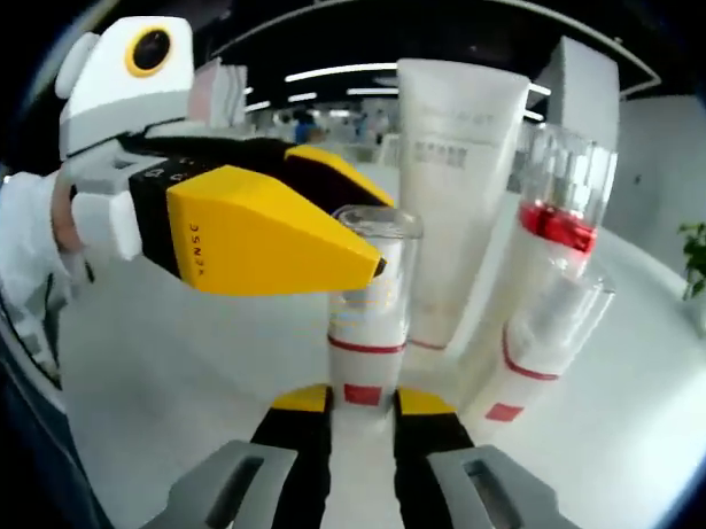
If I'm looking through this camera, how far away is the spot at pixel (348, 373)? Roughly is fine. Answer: About 8 cm.
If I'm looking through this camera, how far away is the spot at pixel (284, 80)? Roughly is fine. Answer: About 336 cm.
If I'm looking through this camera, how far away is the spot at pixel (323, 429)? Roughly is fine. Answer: About 7 cm.
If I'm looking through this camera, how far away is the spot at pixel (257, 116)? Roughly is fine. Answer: About 343 cm.
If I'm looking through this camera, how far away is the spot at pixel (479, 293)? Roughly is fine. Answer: About 24 cm.
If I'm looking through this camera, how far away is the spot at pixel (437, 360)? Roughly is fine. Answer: About 15 cm.
